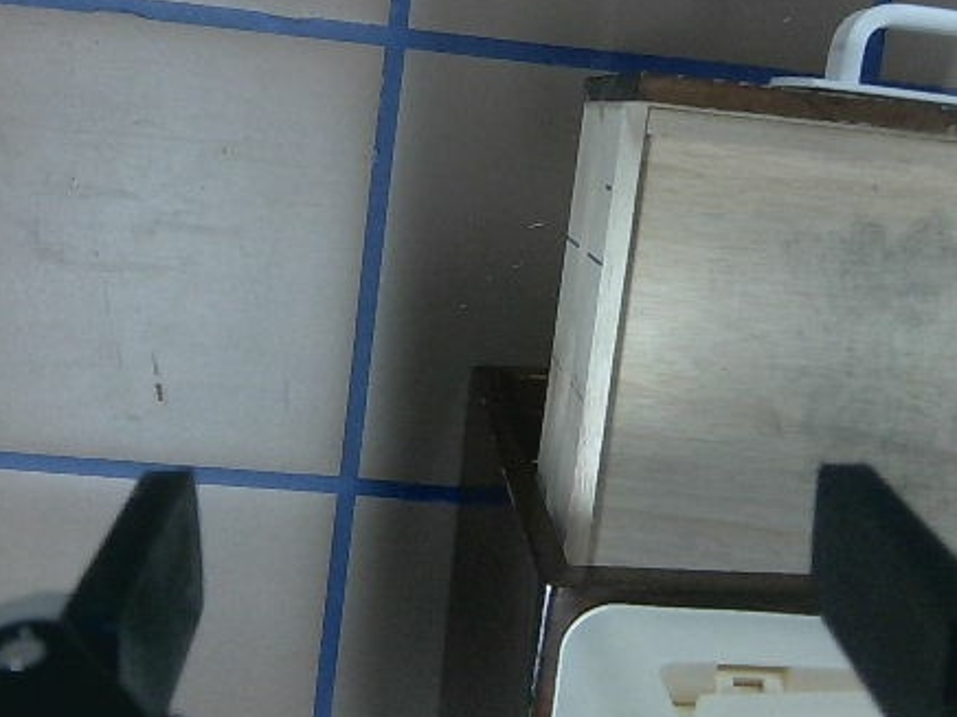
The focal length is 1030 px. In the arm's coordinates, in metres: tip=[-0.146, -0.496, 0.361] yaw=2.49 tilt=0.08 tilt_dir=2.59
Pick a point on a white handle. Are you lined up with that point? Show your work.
White handle: pixel (890, 16)
Spot straight below the gripper: (414, 163)
Offset right in the image: about 0.162 m
Offset up in the image: about 0.070 m
Image right, in the arm's axes = (cos(yaw), sin(yaw)) = (cos(2.49), sin(2.49)) = (-0.795, 0.606)
Image up, in the arm's axes = (-sin(yaw), cos(yaw)) = (-0.606, -0.795)
Move = offset right * image right + offset up * image up = 0.162 * (-0.795, 0.606) + 0.070 * (-0.606, -0.795) = (-0.171, 0.043) m
New position = tip + move = (-0.146, -0.496) + (-0.171, 0.043) = (-0.317, -0.453) m
Distance to move = sqrt((-0.171)^2 + 0.043^2) = 0.176 m
Lined up (within 0.02 m)? 0.176 >= 0.02, so no
